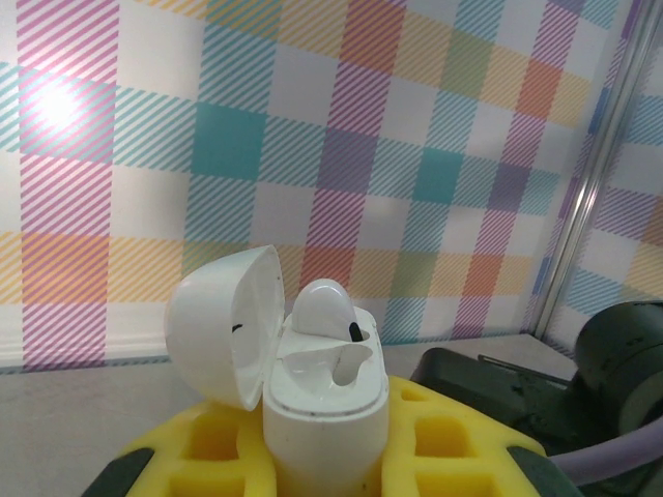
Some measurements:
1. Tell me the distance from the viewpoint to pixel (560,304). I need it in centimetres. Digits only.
89.6
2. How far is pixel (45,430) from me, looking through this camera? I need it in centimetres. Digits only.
40.3
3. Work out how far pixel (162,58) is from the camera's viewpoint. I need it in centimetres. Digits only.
46.0
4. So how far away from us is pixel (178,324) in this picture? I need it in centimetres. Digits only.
6.2
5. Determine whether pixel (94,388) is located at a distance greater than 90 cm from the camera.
nope
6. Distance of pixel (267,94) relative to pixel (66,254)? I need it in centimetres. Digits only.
31.3
